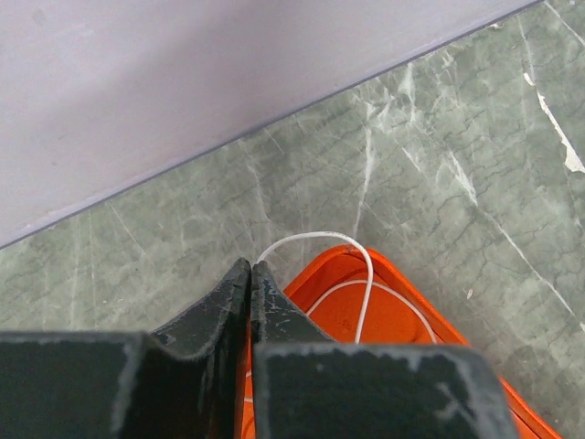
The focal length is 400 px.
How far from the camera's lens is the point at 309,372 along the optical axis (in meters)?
0.032

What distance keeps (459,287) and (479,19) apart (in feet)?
0.498

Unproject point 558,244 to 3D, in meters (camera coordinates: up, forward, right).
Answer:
(-0.013, 0.214, 0.139)

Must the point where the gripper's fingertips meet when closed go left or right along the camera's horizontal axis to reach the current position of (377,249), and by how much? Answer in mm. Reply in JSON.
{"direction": "right", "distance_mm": 61}

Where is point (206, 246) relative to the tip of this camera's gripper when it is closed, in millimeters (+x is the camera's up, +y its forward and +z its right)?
(3, 71, -33)

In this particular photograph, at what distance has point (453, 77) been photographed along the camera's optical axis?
0.229 metres

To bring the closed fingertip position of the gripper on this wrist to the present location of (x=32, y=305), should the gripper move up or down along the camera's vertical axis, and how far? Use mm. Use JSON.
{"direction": "down", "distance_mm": 31}

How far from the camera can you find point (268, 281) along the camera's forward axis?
4.65 inches

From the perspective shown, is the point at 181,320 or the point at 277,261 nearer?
the point at 181,320

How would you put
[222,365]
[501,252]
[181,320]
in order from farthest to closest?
[501,252]
[181,320]
[222,365]

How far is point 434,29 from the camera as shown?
22.8 centimetres

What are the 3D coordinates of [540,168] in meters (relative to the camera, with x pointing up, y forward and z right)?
(0.027, 0.220, 0.134)

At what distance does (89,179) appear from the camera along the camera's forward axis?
22.1 cm

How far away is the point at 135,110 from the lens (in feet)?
0.710

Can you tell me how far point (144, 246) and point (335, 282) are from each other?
0.357 ft

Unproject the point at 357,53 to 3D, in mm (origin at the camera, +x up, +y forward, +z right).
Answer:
(94, 226, 37)

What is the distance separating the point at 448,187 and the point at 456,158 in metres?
0.017

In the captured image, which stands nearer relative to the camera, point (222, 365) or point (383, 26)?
point (222, 365)

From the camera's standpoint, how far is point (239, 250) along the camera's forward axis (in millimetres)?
218

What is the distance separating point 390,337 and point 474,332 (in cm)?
4.4

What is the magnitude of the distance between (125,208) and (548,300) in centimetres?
23.5

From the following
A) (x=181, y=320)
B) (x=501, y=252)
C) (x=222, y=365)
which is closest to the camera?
(x=222, y=365)

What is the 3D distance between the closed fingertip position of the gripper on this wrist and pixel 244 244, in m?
0.071

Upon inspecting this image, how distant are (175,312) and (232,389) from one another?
14.9 cm

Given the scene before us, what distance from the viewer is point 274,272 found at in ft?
0.709

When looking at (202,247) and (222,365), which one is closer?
(222,365)

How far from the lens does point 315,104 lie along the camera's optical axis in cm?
22.9
